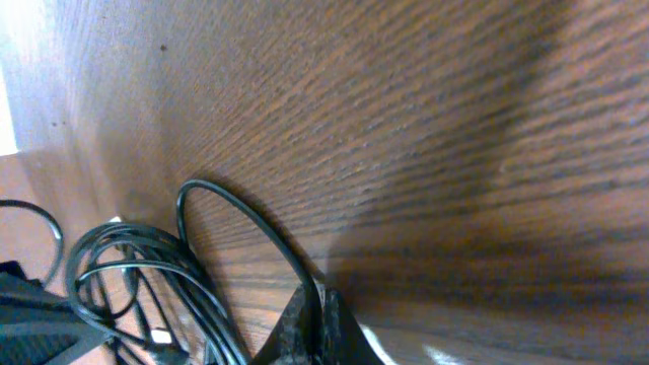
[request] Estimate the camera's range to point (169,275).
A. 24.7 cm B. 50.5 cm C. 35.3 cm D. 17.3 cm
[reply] D
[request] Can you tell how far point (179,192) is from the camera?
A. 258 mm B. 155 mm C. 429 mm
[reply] B
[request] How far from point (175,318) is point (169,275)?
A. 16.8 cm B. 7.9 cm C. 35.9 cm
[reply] B
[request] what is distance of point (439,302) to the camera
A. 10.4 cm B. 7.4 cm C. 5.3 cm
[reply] B
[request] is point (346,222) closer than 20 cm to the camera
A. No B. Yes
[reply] B
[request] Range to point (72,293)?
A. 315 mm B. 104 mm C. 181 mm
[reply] C
